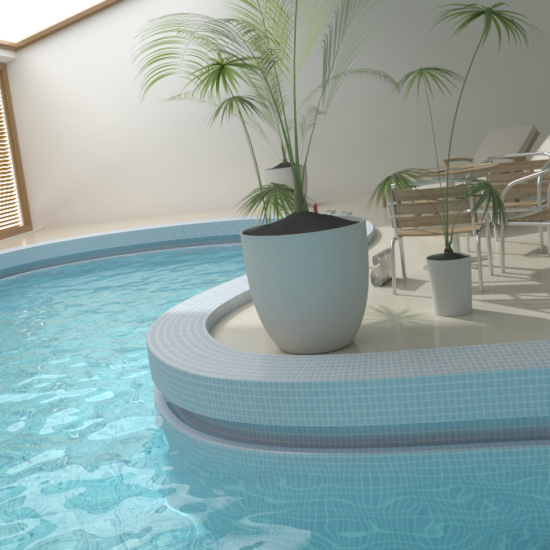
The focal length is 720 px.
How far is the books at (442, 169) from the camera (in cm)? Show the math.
Edges: (420, 170), (459, 167)
True size ~ 28.6 cm
Size in pixels = sqrt((459 - 420)**2 + (170 - 167)**2) = 39 px
Distance from the camera = focal length * true size / size in pixels = 720 * 28.6 / 39 = 528.0 cm
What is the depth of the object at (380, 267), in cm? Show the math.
Edges: (380, 251), (381, 285)
True size ~ 24.1 cm
Size in pixels = sqrt((381 - 380)**2 + (285 - 251)**2) = 34 px
Distance from the camera = focal length * true size / size in pixels = 720 * 24.1 / 34 = 510.4 cm
